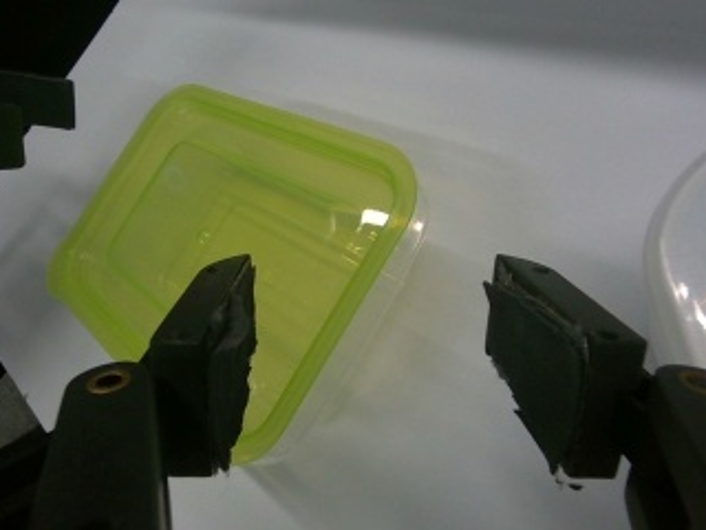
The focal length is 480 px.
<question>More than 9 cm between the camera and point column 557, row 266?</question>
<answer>Yes.</answer>
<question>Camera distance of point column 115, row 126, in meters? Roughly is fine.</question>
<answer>0.32 m.</answer>
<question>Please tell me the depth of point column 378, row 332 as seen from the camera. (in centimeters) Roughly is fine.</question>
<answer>18 cm.</answer>
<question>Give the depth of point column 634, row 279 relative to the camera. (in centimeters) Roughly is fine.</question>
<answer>15 cm.</answer>
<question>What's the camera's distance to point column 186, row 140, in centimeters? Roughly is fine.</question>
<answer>22 cm.</answer>
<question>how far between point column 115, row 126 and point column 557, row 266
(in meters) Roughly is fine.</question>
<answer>0.29 m.</answer>
